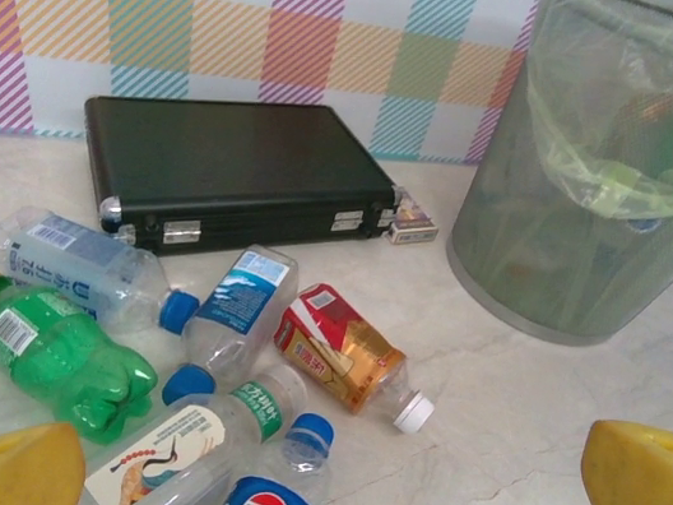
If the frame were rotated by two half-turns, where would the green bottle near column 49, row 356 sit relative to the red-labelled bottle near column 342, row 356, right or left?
left
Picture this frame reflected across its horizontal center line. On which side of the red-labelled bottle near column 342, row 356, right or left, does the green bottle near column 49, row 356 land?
left
